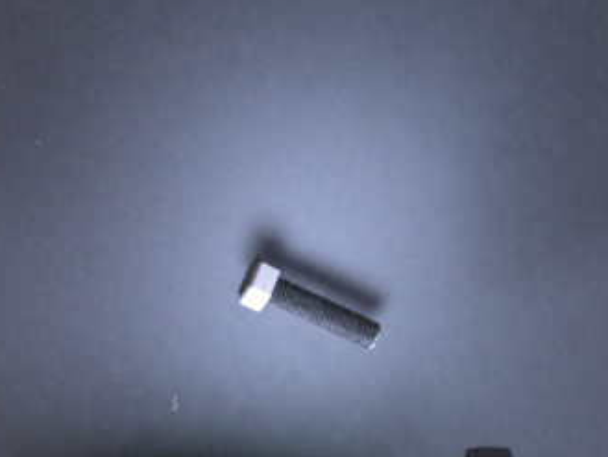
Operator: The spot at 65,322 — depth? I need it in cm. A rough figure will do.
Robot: about 18 cm
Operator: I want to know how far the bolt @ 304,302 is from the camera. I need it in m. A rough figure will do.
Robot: about 0.15 m
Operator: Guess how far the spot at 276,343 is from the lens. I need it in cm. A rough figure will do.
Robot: about 17 cm
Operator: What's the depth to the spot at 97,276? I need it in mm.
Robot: about 164 mm
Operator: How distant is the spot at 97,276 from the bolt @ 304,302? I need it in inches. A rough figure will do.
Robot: about 2 in
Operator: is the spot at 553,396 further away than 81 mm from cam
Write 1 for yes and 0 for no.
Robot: 1
